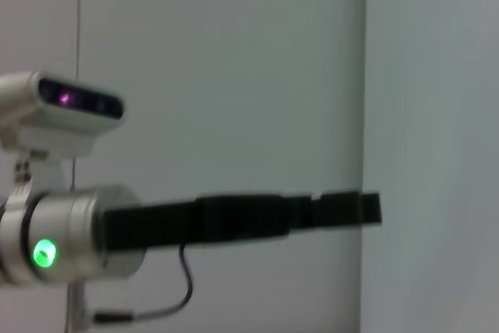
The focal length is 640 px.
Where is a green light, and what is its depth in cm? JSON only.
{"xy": [44, 254], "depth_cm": 32.0}
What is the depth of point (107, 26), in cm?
65.5
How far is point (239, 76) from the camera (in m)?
0.721
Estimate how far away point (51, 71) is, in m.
0.632
